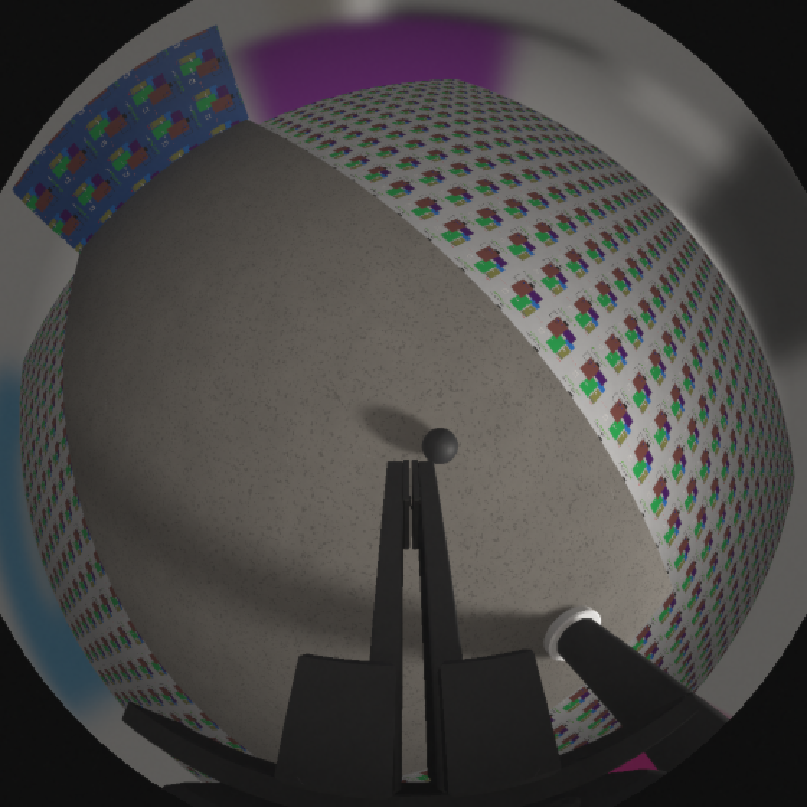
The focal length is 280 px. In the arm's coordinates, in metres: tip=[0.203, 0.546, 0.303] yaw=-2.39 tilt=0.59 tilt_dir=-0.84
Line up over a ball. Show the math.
Ball: at (440, 446)
Where the gripper would land: (404, 471)
Offset right in the image ≈ 0.036 m
Offset up in the image ≈ 0.027 m
Image right, in the arm's axes = (cos(yaw), sin(yaw)) = (cos(-2.39), sin(-2.39)) = (-0.731, -0.683)
Image up, in the arm's axes = (-sin(yaw), cos(yaw)) = (0.683, -0.731)
Move = offset right × image right + offset up × image up = 0.036 × (-0.731, -0.683) + 0.027 × (0.683, -0.731) = (-0.008, -0.044) m
Goal = tip + move = (0.203, 0.546) + (-0.008, -0.044) = (0.195, 0.502) m
Distance to move = √((-0.008)² + (-0.044)²) = 0.045 m
Lined up already (within 0.02 m)? 0.045 ≥ 0.02, so no
